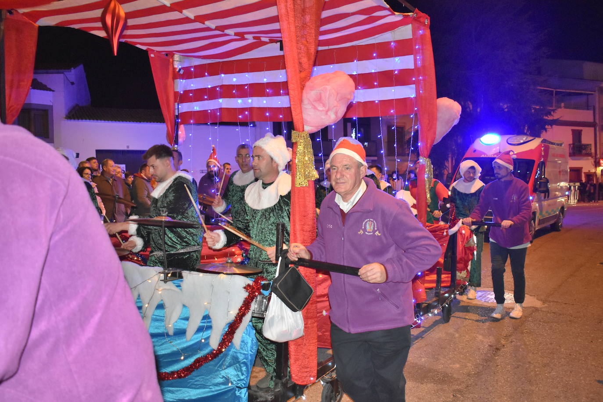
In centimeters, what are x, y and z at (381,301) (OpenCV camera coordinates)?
(55, 69, 315)

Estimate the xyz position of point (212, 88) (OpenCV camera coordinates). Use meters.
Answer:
(-1.58, -2.00, 8.14)

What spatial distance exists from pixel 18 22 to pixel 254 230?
4214 mm

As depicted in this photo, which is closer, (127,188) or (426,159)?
(426,159)

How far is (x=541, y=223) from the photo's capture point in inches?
571

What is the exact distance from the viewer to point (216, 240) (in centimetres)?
440

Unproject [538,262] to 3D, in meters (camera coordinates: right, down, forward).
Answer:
(5.61, 1.46, 10.81)

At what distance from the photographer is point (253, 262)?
466 centimetres

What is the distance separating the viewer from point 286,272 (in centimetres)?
317

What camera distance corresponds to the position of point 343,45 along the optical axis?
23.4 ft

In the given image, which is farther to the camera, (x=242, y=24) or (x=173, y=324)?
(x=242, y=24)

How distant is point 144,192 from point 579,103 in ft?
155

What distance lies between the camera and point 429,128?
6160 millimetres

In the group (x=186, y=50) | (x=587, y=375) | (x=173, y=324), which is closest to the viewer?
(x=173, y=324)

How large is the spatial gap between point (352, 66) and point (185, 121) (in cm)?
332

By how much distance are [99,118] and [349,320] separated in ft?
86.3

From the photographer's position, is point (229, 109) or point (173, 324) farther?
point (229, 109)

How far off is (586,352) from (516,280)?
1528 mm

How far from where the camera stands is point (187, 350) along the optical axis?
3842 mm

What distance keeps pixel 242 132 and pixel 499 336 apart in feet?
67.2

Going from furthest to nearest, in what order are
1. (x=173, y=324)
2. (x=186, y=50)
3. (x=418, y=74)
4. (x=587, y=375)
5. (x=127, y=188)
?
(x=127, y=188) > (x=186, y=50) > (x=418, y=74) > (x=587, y=375) > (x=173, y=324)

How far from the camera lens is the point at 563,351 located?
548cm

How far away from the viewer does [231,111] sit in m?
8.27
